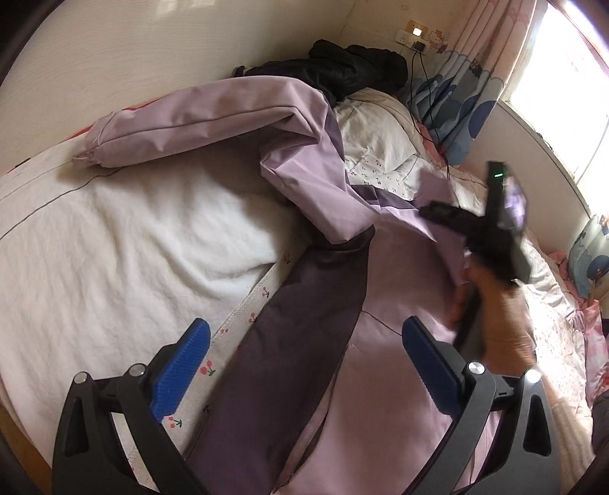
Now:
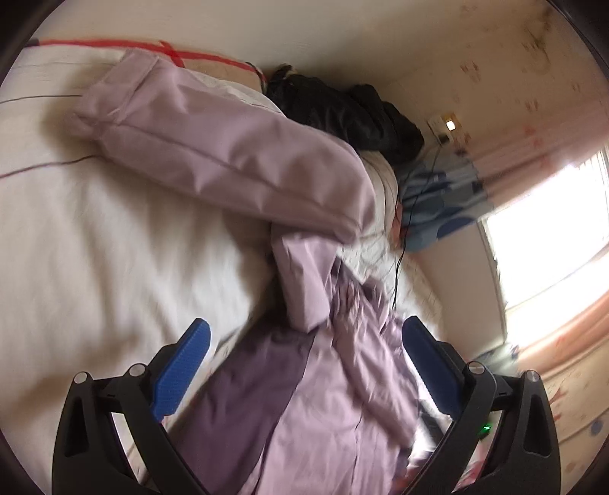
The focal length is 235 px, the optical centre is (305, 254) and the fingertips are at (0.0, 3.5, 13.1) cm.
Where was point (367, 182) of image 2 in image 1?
[294, 82]
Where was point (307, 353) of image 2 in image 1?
[365, 267]
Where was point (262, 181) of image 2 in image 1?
[200, 121]
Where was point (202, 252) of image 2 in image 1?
[194, 200]
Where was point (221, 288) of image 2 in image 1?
[224, 225]
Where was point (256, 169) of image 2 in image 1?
[192, 117]
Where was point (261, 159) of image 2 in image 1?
[192, 110]
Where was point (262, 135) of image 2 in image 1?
[187, 99]
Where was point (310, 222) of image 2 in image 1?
[253, 126]
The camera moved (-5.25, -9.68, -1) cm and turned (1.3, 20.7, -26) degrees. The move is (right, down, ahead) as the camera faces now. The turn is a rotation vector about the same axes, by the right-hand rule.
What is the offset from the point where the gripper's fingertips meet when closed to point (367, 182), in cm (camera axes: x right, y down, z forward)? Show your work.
In image 1: (294, 82)
Lens distortion: too large to triangulate
Depth ≈ 18.2 cm
Right of the camera ≈ 5.1 cm
Down from the camera ≈ -5.9 cm
Offset = (right, down, depth) - fingertips = (5.1, -5.9, 18.2) - (0.0, 3.5, 13.1) = (5.1, -9.4, 5.1) cm
Between the fingers? no
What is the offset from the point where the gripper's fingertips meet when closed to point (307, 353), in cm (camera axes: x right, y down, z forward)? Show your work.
In image 1: (365, 267)
Lens distortion: small
Corrected for the turn = (365, 267) rotated by (-1.3, -20.7, 26) degrees = (269, 278)
Shift in y = 278 - 353 = -75 px
Pixels from centre = 278 - 254 = 24 px
Depth = (focal length · move down - pixels from centre · move ahead) / shift = (235 · (-9.68) - 24 · (-1)) / (-75) = (-2274.8 - (-24)) / (-75) = -2250.8 / (-75) = 30.0 cm
Right of the camera ≈ 0.3 cm
Down from the camera ≈ 13.4 cm
Offset = (right, down, depth) - fingertips = (0.3, 13.4, 30.0) - (0.0, 3.5, 13.1) = (0.3, 9.9, 16.9) cm
Between the fingers? no
